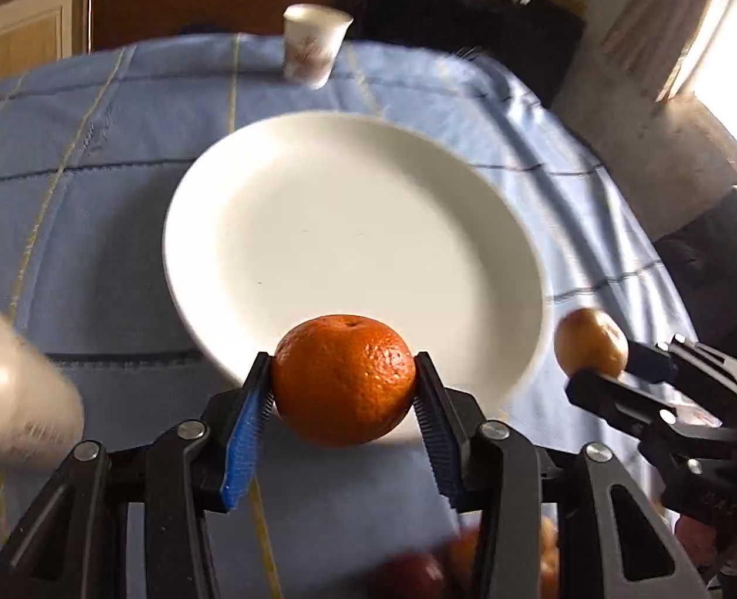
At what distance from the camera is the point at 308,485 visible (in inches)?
6.67

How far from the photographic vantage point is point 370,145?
28.8 cm

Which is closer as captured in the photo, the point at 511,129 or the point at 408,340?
the point at 408,340

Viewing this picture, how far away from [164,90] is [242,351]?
0.315 m

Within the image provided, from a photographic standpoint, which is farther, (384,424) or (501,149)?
(501,149)

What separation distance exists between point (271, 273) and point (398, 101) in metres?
0.299

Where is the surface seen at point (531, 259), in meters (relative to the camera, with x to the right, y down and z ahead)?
(0.126, -0.029, 0.258)

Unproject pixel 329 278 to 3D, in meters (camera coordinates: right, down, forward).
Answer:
(-0.025, -0.014, 0.231)

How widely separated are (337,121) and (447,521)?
0.984 feet

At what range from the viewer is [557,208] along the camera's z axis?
14.30 inches

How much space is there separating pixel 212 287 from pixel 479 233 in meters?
0.208

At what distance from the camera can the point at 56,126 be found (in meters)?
0.227

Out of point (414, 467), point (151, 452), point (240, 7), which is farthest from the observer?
point (240, 7)

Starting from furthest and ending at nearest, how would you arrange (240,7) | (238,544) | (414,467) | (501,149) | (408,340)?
(240,7) → (501,149) → (408,340) → (414,467) → (238,544)

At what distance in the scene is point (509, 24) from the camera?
99.0 centimetres

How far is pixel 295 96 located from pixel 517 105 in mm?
351

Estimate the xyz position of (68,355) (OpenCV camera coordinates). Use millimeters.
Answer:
(-173, 37, 156)

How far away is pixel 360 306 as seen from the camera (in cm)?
22.7

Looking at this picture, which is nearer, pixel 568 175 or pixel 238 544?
pixel 238 544

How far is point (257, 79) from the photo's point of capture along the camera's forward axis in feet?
1.125

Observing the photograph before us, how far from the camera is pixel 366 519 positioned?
0.168 meters

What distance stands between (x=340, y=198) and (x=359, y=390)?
0.199m

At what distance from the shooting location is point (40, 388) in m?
0.101
